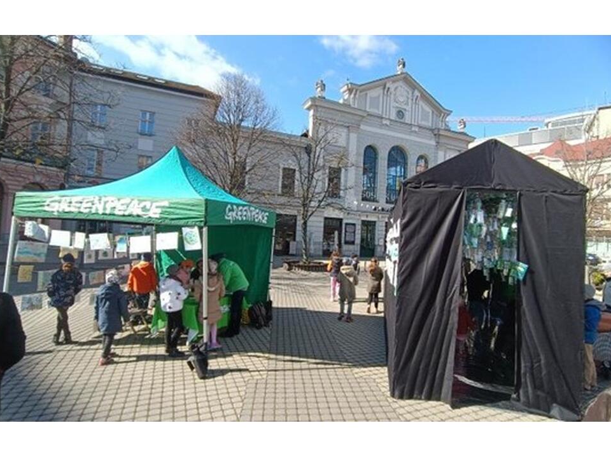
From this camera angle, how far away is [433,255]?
4.38m

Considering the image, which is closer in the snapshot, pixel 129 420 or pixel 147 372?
pixel 129 420

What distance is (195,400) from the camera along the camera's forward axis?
4.26 meters

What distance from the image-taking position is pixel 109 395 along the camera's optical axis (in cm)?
436

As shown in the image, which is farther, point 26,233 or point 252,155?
point 252,155

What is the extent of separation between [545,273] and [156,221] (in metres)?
5.49

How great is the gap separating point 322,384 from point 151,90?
29.2 metres

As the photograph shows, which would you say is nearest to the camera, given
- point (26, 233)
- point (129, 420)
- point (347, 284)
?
point (129, 420)

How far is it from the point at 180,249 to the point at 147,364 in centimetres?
339

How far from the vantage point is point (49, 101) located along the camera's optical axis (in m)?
16.1

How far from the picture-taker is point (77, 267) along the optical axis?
640 cm

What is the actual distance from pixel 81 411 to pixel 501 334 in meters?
6.02

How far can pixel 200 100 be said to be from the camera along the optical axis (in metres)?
27.8

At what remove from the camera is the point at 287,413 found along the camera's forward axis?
400cm

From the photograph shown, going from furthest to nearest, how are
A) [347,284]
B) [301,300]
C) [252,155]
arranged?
[252,155] > [301,300] > [347,284]

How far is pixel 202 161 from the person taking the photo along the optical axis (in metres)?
20.2

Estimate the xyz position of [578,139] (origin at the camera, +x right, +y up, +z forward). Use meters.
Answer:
(30.94, 10.13, 37.14)

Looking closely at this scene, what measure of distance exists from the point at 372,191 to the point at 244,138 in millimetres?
16262

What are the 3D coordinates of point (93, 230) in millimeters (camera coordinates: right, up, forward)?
(-14671, -101, 23720)

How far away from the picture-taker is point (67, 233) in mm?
6199

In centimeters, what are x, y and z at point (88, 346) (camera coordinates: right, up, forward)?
(-390, -211, 618)

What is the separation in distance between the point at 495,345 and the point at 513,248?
1.90 m
